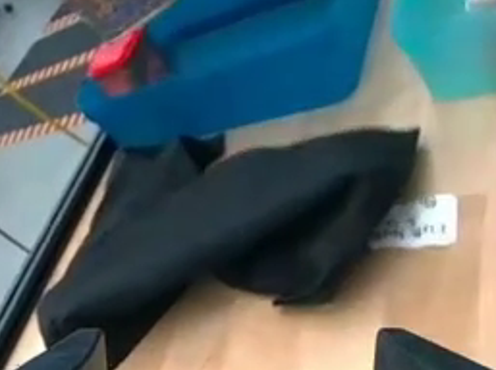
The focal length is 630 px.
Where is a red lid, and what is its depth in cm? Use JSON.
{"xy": [110, 60], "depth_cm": 55.4}
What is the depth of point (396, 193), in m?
0.35
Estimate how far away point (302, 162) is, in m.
0.39
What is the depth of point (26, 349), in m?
0.50
